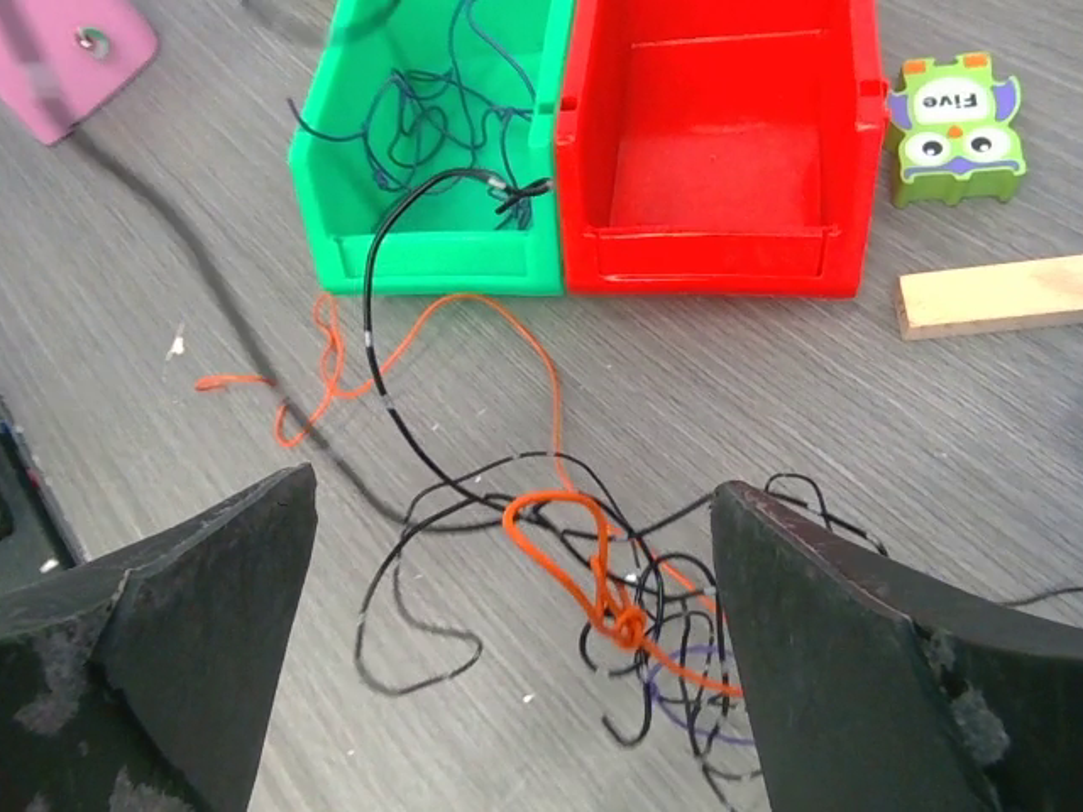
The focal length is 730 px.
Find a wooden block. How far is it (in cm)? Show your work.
Location: (1044, 291)
Endpoints: (1003, 263), (1010, 329)
Size in pixels = √((1010 − 1003)² + (329 − 263)²) = 66 px
Actual size ≈ 2.7 cm
Distance = focal length × actual size ÷ size in pixels = 730 × 2.7 ÷ 66 = 29.9 cm
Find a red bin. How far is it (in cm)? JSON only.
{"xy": [721, 119], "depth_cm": 36.9}
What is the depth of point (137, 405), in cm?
39.6
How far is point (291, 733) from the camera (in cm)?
31.0
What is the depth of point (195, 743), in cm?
9.7
